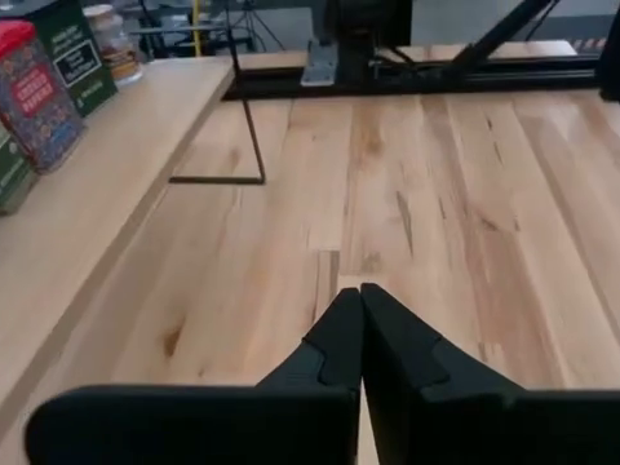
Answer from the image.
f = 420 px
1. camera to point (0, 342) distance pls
19.5 cm
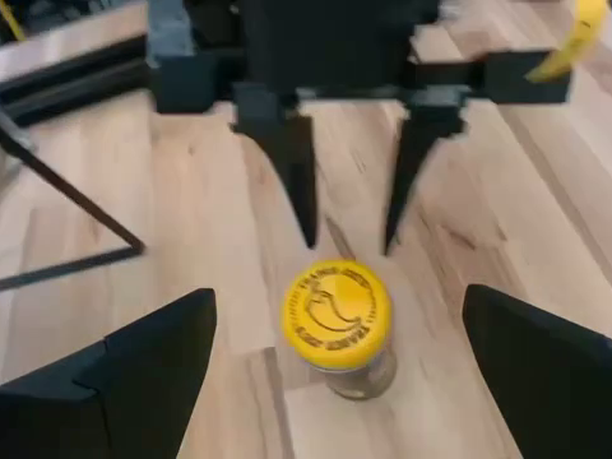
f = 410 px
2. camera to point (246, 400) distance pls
27.3 cm
